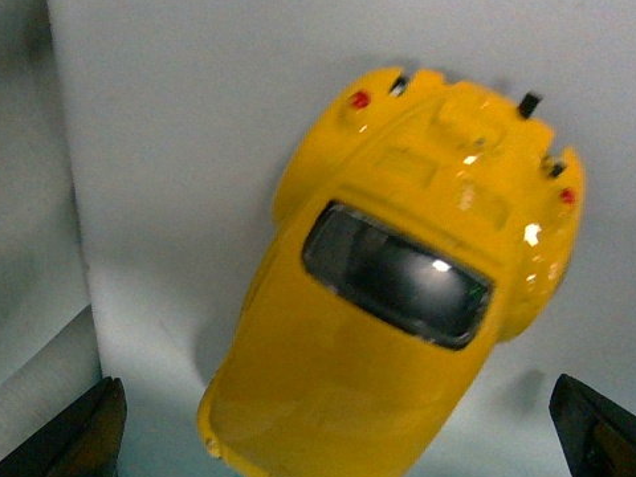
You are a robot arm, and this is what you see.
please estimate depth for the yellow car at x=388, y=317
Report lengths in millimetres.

I'd estimate 73 millimetres.

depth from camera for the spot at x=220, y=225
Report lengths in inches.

Depth: 4.7 inches.

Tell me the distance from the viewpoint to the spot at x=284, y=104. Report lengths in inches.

Around 4.0 inches.

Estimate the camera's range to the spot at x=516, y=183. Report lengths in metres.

It's roughly 0.078 metres from the lens.

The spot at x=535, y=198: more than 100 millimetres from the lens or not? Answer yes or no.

No.

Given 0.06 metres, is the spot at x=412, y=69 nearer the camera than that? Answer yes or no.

No.

